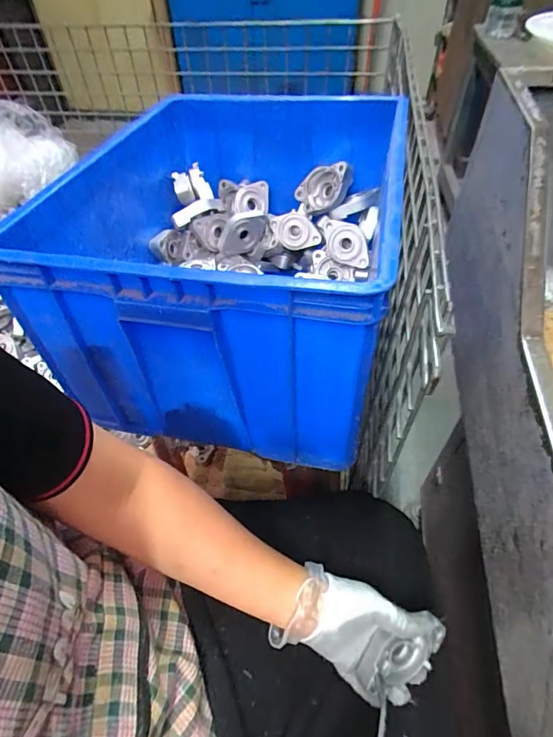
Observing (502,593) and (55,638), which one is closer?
(55,638)

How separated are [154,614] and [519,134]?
22.45 inches

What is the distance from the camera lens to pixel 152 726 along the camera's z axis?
0.317 m

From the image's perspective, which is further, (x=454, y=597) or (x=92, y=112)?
(x=92, y=112)

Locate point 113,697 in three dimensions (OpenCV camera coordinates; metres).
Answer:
(-0.121, 0.244, 0.311)

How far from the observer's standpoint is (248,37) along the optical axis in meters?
1.015

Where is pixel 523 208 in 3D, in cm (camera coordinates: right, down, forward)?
(21.7, -14.1, 38.3)

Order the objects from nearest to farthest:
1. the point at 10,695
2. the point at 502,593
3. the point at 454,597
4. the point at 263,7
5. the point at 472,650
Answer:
the point at 10,695 → the point at 502,593 → the point at 472,650 → the point at 454,597 → the point at 263,7

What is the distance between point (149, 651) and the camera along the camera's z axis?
0.357 metres

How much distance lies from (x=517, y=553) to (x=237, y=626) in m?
0.266

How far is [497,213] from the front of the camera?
0.439m

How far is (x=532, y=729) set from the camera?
0.281 m

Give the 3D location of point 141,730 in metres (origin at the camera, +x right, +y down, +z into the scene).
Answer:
(-0.100, 0.267, 0.311)

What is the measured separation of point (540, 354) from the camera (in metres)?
0.343

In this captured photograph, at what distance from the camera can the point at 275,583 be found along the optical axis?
0.404 metres

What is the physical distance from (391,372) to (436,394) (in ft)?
2.140

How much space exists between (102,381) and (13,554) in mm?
326

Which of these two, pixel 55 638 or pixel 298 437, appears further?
pixel 298 437

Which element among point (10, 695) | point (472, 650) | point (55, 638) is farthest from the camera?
point (472, 650)

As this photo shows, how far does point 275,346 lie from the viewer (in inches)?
16.83

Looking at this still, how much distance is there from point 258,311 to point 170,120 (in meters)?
0.544

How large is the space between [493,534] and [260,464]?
0.757 m

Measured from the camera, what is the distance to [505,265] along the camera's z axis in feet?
1.319
